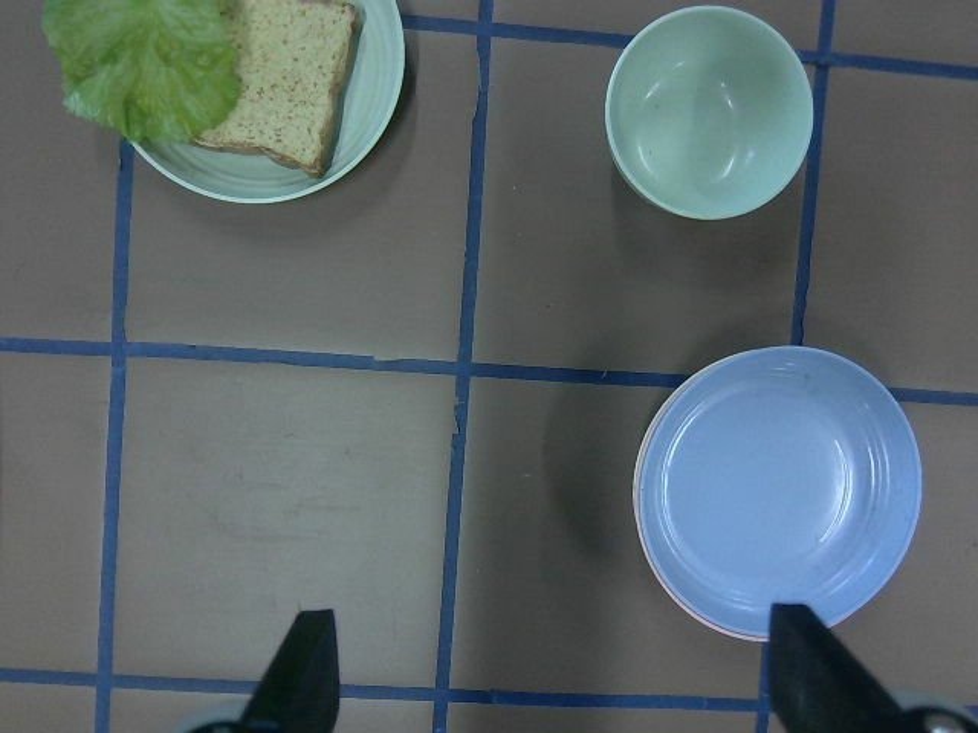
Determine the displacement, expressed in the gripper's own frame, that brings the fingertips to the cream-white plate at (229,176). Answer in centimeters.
19.5 centimeters to the left / 15.2 centimeters up / 34.3 centimeters forward
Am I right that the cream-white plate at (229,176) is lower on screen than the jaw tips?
No
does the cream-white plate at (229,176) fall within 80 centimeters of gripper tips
Yes
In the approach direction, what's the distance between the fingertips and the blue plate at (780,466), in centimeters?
35.4 centimeters
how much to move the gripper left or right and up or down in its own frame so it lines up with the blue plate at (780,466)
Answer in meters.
0.194 meters to the right / 0.053 meters down
